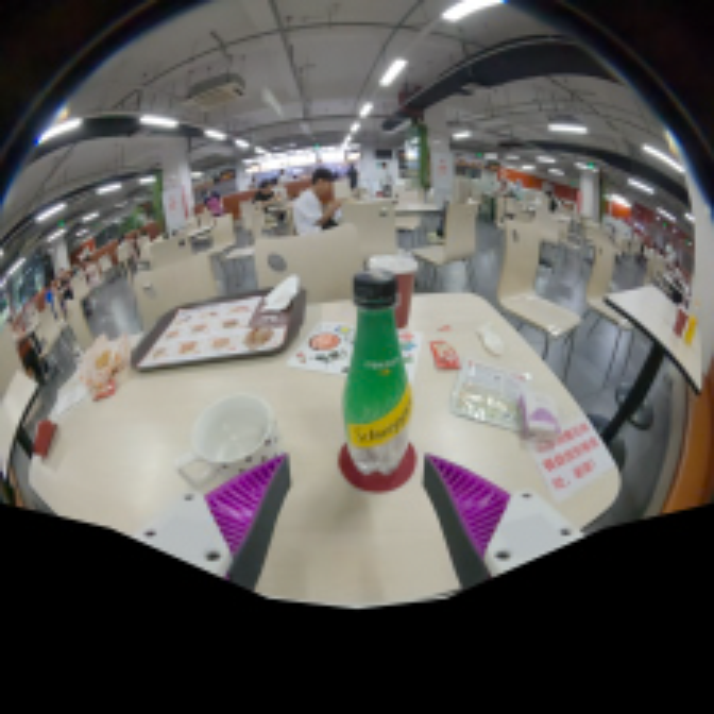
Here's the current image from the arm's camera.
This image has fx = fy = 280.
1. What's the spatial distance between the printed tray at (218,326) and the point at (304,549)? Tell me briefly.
Approximately 19.9 in.
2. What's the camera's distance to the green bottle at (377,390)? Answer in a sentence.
The depth is 7.1 in.
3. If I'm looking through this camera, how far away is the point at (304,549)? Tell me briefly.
About 8.7 in from the camera.
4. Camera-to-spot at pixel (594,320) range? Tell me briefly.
81.7 in from the camera.
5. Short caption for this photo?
Gripper facing a soda bottle
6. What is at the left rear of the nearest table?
It's a dark-rimmed serving tray with a printed paper liner.
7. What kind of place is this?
It's a large indoor dining area, like a food court or cafeteria.
